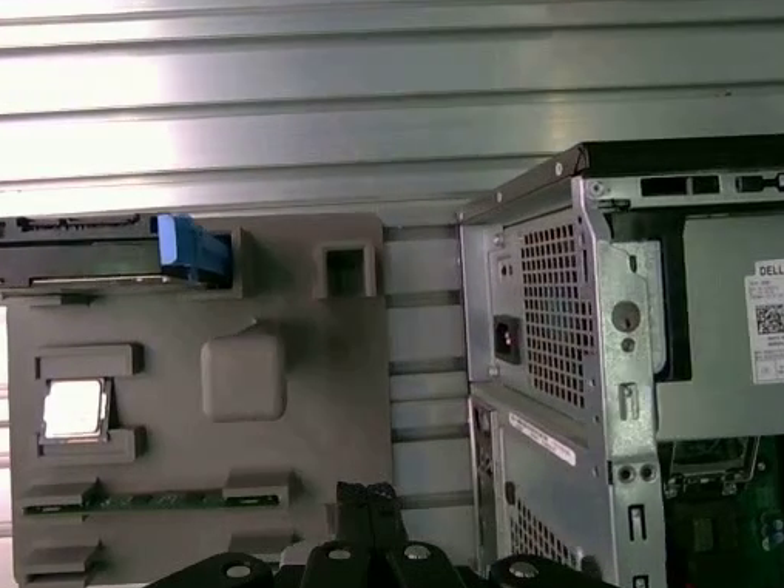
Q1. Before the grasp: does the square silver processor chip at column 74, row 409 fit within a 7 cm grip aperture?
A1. Yes

